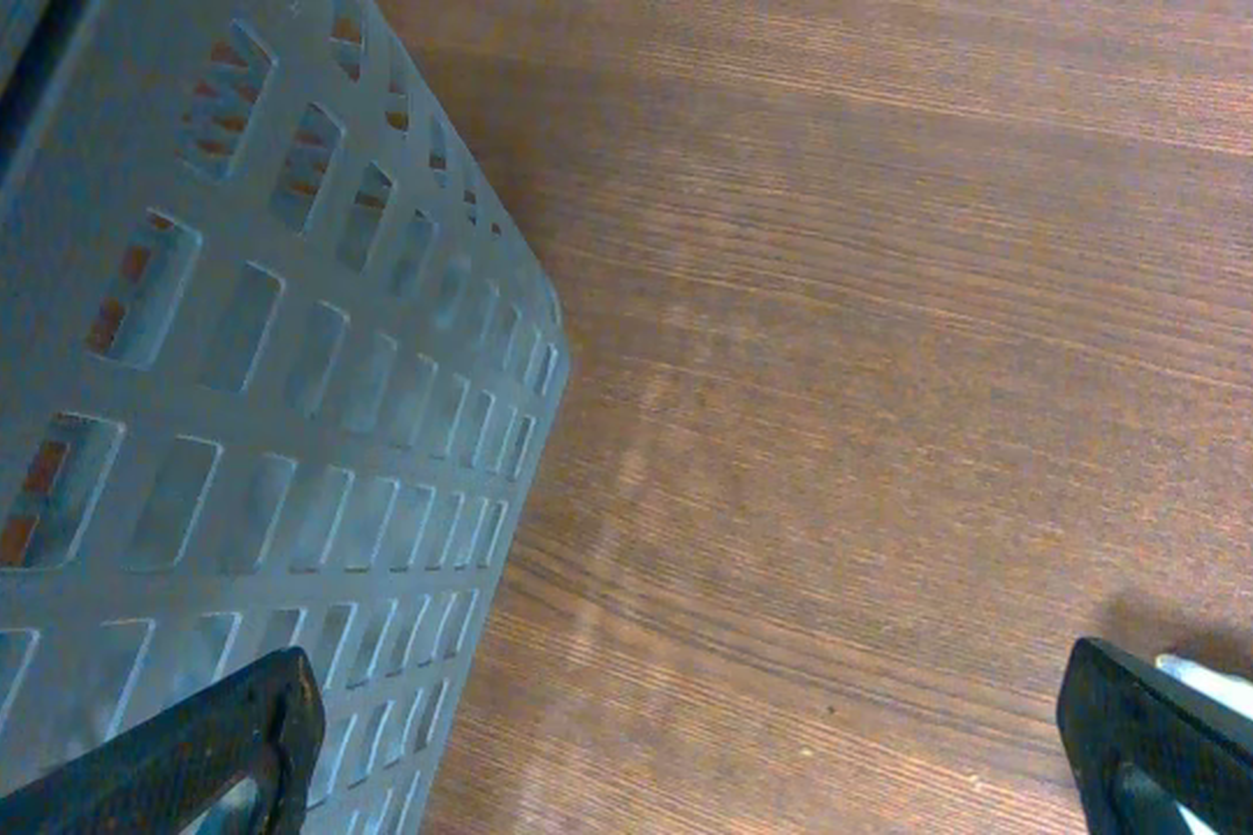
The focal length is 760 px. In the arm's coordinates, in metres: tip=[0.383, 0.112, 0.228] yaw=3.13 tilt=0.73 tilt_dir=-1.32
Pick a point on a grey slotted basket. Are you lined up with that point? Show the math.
Grey slotted basket: at (258, 337)
Where the gripper would land, going straight down: (817, 633)
Error right in the image ≈ -0.100 m
Error up in the image ≈ 0.063 m
Image right, in the arm's axes = (cos(yaw), sin(yaw)) = (cos(3.13), sin(3.13)) = (-1.000, 0.012)
Image up, in the arm's axes = (-sin(yaw), cos(yaw)) = (-0.012, -1.000)
Move = error right × image right + error up × image up = -0.100 × (-1.000, 0.012) + 0.063 × (-0.012, -1.000) = (0.099, -0.064) m
New position = tip + move = (0.383, 0.112) + (0.099, -0.064) = (0.482, 0.048) m
Length of the move = √(0.099² + (-0.064)²) = 0.118 m
Lined up (within 0.02 m)? 0.118 ≥ 0.02, so no
